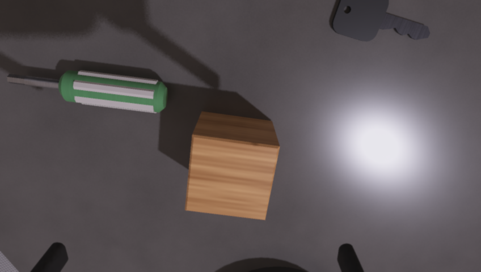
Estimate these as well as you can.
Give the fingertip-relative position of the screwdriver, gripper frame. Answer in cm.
6.3 to the left; 3.9 up; 8.2 forward
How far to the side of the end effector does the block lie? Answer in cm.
0.9 to the right
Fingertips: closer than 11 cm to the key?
No.
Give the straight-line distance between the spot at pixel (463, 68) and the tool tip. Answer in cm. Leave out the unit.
18.6
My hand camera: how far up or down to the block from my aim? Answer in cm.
0.6 up
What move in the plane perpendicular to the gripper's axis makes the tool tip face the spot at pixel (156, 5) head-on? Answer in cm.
3.4 to the left; 8.2 up
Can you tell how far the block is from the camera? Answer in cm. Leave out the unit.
16.7
